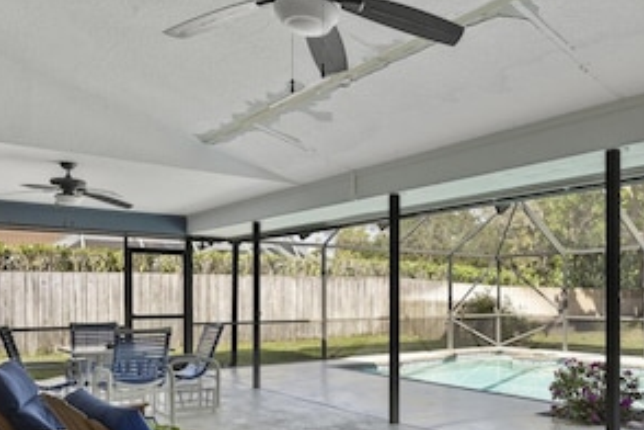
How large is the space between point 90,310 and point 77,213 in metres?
1.56

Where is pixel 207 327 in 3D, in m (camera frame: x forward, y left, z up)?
(8.03, 1.31, -1.38)

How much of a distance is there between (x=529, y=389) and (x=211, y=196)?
4852 mm

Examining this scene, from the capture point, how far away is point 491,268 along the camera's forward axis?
1265 centimetres

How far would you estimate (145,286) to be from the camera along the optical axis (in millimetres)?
11365

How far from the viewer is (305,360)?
11.7 m

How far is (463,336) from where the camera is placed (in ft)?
41.4

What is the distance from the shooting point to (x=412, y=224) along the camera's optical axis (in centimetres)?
1152

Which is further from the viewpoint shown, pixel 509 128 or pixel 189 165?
pixel 189 165

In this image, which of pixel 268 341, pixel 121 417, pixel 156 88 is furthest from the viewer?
pixel 268 341

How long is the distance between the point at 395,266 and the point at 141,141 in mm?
2560

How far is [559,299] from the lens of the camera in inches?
458

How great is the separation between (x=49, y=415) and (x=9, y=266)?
7147mm

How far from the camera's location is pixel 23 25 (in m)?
5.16

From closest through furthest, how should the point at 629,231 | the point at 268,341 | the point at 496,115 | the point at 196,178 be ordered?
the point at 496,115 → the point at 196,178 → the point at 629,231 → the point at 268,341

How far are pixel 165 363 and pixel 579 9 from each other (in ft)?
17.3

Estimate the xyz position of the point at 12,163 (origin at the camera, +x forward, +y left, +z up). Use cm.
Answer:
(698, 283, 43)

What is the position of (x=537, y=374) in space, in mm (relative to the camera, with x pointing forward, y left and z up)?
(9329, -3360, -2463)

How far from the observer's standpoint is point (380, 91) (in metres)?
4.78

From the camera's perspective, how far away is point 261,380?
9215 millimetres

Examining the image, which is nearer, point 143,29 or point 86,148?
point 143,29

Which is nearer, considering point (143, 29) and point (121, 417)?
point (121, 417)

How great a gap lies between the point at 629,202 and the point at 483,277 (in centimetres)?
391
